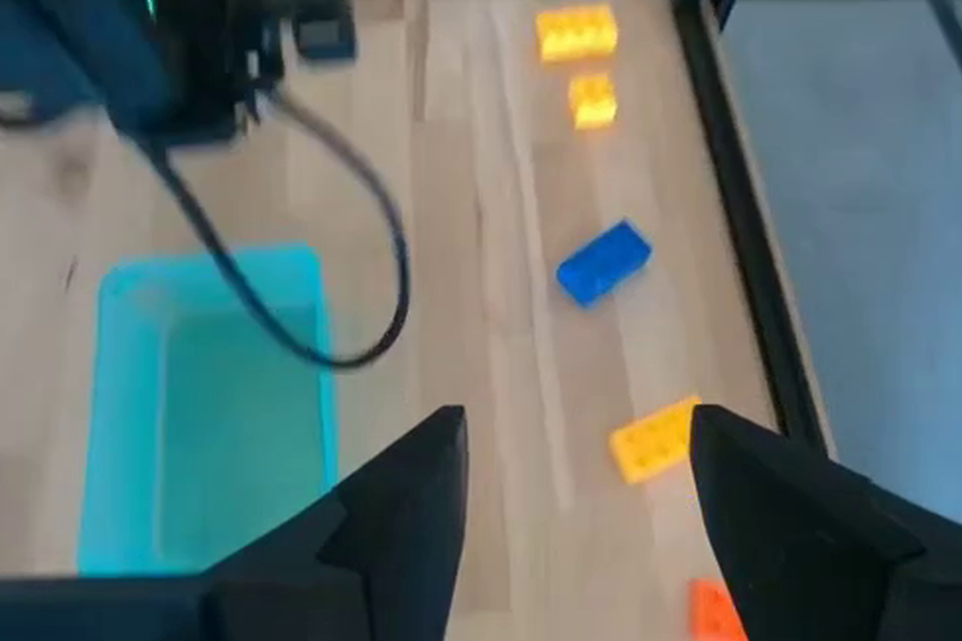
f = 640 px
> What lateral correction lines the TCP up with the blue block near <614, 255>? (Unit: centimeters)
The horizontal offset in the image from the tool tip to the blue block near <614, 255> is 5.4cm to the right.
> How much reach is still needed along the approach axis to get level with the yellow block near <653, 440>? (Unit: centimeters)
The forward offset of the yellow block near <653, 440> from the gripper's fingertips along the gripper's axis is 26.6cm.
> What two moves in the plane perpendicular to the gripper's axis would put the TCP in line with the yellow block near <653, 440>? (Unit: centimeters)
To center the yellow block near <653, 440> on the tool axis, the gripper moves 7.3cm to the right and 15.3cm down.
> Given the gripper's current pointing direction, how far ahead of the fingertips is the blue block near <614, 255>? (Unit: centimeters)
Looking down the gripper's axis, the fingertips are behind the blue block near <614, 255> by 35.5cm.
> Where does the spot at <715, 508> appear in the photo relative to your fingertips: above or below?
The spot at <715, 508> appears below the fingertips in the photo.
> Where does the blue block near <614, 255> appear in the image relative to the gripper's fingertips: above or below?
The blue block near <614, 255> appears above the gripper's fingertips in the image.
